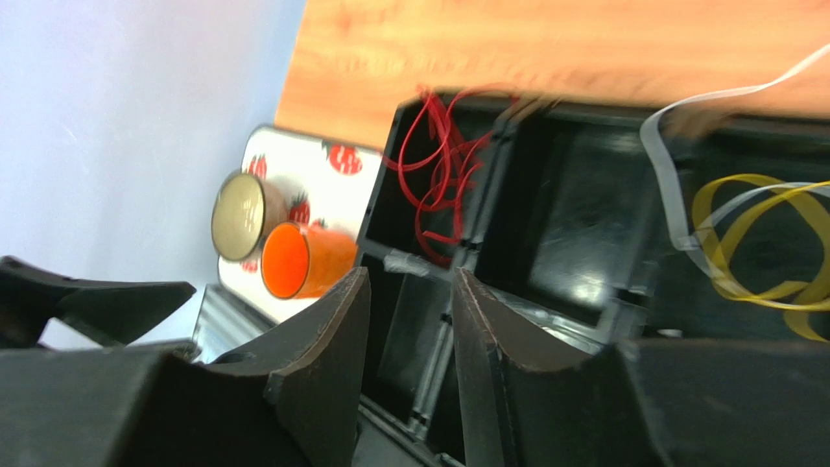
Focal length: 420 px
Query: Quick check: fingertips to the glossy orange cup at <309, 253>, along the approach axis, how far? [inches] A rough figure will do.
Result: 7 inches
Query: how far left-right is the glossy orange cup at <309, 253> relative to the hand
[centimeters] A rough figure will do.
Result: 11 centimeters left
